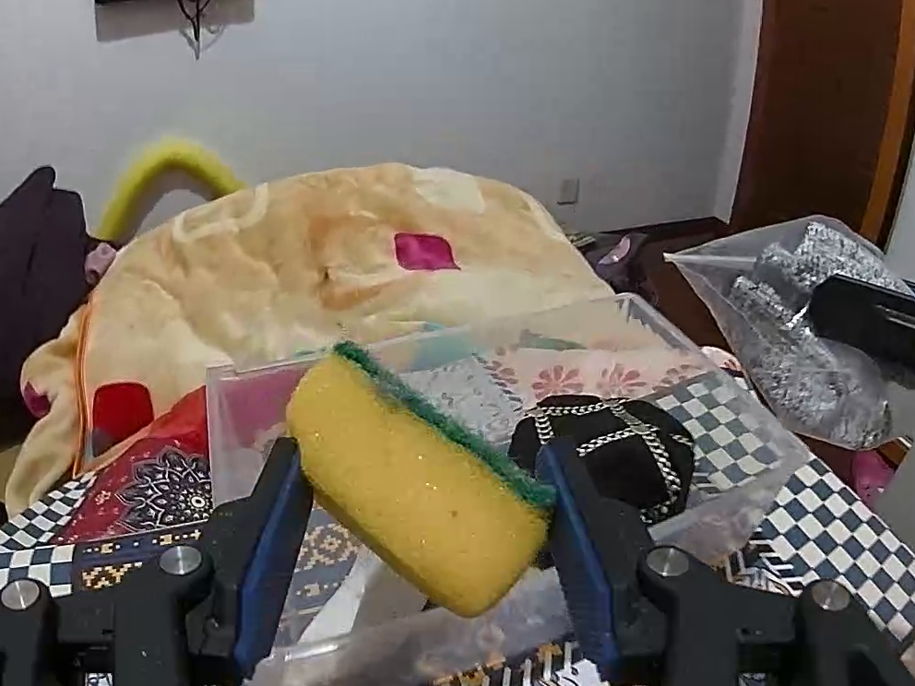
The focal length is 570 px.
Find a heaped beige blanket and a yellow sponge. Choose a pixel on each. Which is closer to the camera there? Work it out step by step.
Heaped beige blanket: pixel (265, 274), depth ≈ 72.5 cm
Yellow sponge: pixel (444, 511), depth ≈ 9.7 cm
Compare the depths: 9.7 < 72.5
Answer: yellow sponge
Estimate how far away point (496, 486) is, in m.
0.100
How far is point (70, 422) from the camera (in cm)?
49.8
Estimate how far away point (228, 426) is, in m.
0.255
